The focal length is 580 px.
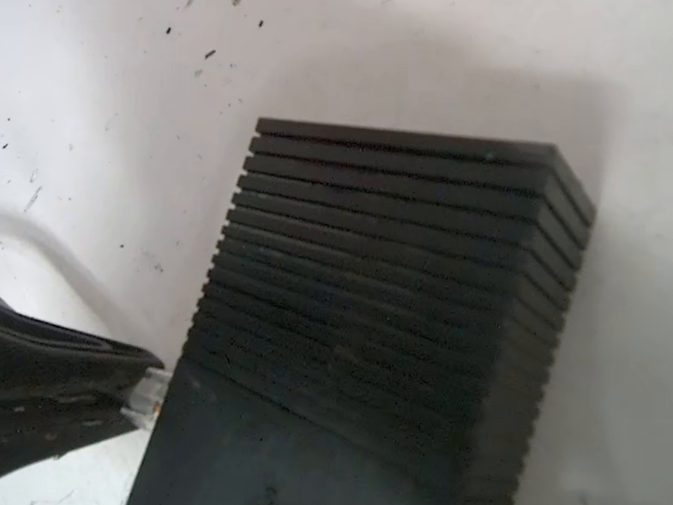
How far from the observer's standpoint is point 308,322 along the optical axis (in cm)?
9.9

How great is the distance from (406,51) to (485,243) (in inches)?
2.93

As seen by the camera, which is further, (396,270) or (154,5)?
(154,5)

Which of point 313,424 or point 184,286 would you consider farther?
point 184,286

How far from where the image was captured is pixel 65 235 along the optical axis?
20.8cm

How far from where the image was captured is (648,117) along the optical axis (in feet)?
0.347

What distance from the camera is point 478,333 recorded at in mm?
83

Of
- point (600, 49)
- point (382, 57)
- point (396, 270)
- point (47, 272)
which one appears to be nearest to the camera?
point (396, 270)

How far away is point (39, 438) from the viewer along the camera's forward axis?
12.2 cm

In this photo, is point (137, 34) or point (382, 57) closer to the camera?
point (382, 57)

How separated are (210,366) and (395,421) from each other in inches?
1.60

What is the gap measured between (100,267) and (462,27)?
0.131m

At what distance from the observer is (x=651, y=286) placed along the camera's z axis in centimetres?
9.8

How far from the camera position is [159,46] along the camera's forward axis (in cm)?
21.0

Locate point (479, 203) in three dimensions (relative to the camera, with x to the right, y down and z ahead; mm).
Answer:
(22, -7, 87)

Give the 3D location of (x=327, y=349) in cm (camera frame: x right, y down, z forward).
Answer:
(-0.1, 1.5, 9.6)

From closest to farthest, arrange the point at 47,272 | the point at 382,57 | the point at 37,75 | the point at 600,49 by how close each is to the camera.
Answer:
the point at 600,49 < the point at 382,57 < the point at 47,272 < the point at 37,75

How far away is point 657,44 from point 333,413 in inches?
3.50

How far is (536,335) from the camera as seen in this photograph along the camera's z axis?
0.091 m

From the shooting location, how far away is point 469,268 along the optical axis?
0.282 ft

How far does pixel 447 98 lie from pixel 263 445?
8.2 cm

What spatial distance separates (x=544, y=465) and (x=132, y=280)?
12.9cm

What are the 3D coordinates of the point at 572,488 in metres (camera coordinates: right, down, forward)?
(0.040, 0.037, 0.096)
